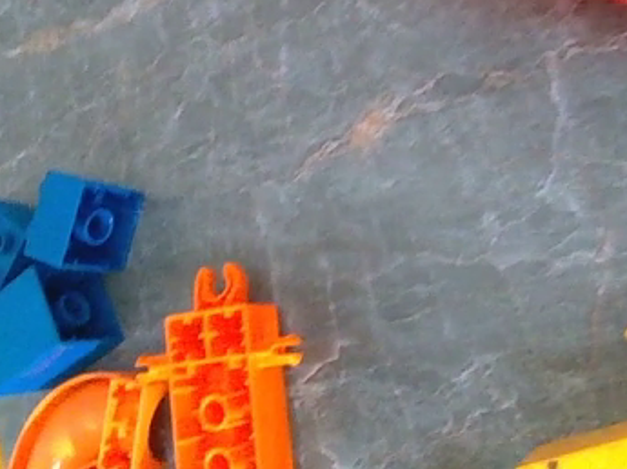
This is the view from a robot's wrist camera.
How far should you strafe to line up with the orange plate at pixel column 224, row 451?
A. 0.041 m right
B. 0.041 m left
B.

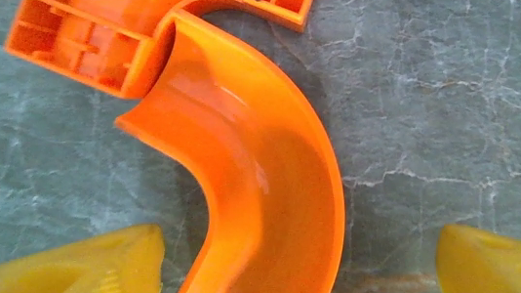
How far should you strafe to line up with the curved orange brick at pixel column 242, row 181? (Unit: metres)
0.015 m left

